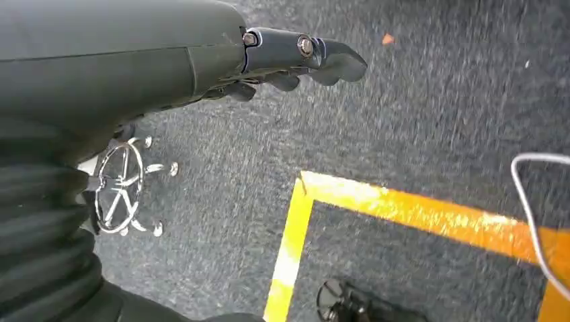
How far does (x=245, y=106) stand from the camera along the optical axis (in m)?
0.83
